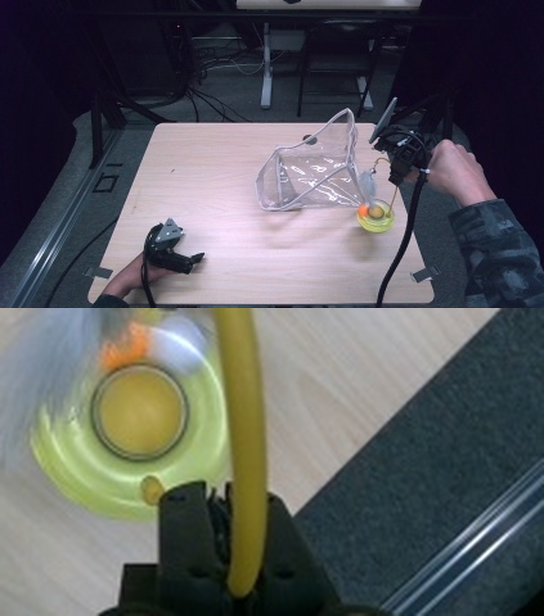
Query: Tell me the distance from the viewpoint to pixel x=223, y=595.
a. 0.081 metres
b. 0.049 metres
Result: a
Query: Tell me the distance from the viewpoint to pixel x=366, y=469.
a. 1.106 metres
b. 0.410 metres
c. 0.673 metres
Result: a
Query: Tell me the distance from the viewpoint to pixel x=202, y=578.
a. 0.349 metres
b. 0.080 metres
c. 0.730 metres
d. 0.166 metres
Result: b
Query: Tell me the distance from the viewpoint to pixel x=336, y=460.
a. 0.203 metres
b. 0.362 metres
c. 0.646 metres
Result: b
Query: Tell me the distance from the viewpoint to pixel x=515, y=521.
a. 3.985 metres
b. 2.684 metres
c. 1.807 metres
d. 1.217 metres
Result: d
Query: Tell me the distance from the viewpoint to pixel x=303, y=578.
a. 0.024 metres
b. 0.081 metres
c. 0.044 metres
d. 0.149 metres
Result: b
